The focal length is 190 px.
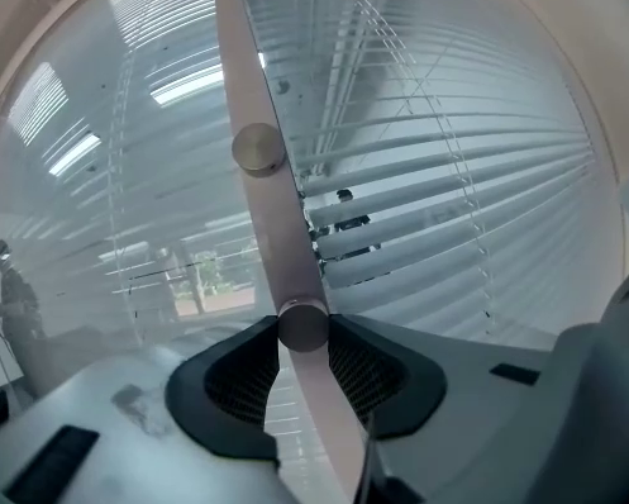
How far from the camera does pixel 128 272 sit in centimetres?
12.9

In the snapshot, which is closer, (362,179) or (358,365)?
(358,365)

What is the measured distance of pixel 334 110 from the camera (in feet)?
0.429

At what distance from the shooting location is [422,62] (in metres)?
0.134

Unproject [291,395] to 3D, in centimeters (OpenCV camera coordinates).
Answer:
(-1.5, 11.0, 13.2)

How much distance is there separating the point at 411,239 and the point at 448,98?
0.159m

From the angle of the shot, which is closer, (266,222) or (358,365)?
(358,365)

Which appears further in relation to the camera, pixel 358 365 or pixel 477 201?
pixel 477 201

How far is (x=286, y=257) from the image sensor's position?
116 mm

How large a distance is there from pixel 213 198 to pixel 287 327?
0.359 feet

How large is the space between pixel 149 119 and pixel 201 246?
13.5 cm

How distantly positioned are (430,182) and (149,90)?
0.284m

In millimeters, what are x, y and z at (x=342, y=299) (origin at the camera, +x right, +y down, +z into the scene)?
(20, 35, 140)

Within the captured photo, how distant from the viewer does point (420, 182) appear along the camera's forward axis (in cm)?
14.5

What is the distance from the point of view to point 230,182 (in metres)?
0.134

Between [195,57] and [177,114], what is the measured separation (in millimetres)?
68

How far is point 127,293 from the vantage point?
0.131m

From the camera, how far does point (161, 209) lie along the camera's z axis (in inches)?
5.04

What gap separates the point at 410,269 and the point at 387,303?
32mm

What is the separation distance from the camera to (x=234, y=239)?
0.456ft

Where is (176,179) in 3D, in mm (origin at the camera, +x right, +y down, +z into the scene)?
(-113, -57, 127)
